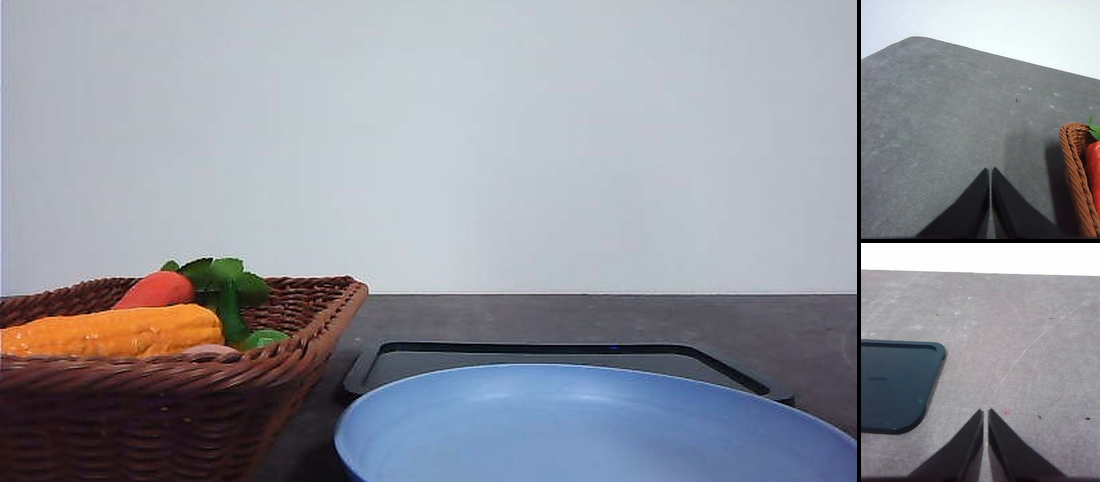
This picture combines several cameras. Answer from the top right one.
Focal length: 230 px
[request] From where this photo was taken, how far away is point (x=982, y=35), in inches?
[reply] ~27.9 inches
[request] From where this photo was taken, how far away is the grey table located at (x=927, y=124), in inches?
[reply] ~14.1 inches
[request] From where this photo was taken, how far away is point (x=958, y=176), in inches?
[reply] ~11.0 inches
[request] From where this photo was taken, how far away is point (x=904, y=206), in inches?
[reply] ~9.3 inches
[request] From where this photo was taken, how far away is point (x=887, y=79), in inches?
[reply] ~18.2 inches
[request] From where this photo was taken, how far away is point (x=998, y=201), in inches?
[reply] ~3.6 inches
